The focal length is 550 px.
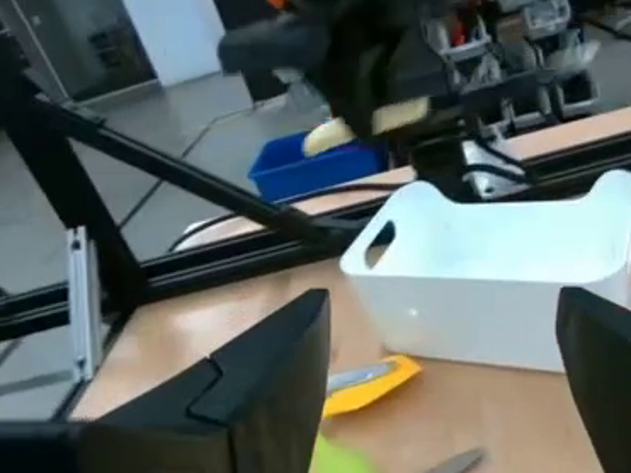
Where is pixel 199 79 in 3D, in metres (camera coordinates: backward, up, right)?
(-5.218, 1.457, -1.049)

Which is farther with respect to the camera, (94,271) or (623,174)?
(94,271)

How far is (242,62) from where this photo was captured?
0.30 metres

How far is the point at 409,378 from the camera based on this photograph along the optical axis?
39.7 cm

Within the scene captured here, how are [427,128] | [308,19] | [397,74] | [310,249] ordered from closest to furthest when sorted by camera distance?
[308,19], [397,74], [427,128], [310,249]

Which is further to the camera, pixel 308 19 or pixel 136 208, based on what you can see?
pixel 136 208

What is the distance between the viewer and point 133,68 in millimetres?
5099

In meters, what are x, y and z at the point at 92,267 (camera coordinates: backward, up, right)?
(-0.598, -0.031, -0.225)

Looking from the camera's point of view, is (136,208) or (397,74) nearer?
(397,74)

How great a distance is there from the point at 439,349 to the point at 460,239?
0.408 ft

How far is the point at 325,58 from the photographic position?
29.4cm

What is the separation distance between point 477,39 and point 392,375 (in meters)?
1.88

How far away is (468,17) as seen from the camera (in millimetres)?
1995

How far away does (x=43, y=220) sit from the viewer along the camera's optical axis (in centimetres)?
344.1

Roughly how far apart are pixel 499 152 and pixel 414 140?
129mm

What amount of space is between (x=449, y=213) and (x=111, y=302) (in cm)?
38.1

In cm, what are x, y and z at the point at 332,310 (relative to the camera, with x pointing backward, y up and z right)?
(-50.5, -6.7, 1.7)

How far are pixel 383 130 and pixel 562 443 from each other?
22.0 cm

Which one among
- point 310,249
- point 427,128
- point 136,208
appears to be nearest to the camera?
point 427,128

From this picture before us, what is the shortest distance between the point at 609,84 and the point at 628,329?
3.08 m

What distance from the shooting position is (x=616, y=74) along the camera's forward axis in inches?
108.15

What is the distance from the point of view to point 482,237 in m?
0.46

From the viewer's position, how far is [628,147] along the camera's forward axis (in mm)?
525
